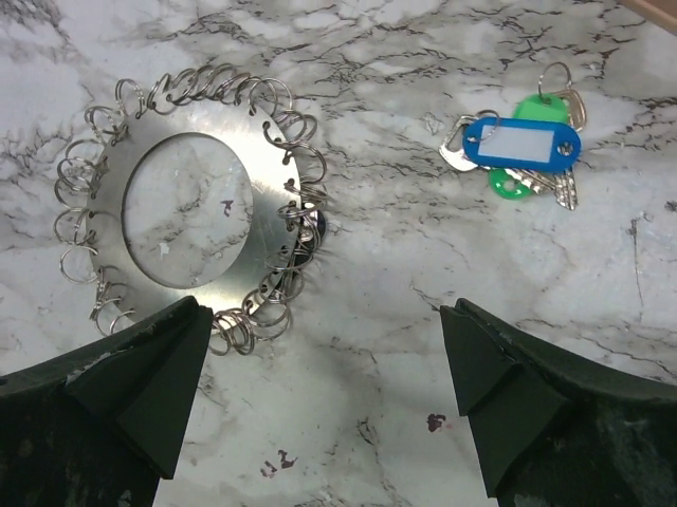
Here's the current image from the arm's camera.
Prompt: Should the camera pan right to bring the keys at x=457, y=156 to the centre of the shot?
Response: yes

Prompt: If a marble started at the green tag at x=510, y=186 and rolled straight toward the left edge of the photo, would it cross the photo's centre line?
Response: yes

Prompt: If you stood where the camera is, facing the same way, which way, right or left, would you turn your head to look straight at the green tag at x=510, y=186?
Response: right

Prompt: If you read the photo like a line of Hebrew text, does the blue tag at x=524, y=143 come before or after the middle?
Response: before

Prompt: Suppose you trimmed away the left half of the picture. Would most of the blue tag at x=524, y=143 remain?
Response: yes

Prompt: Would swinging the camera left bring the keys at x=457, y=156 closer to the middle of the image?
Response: no

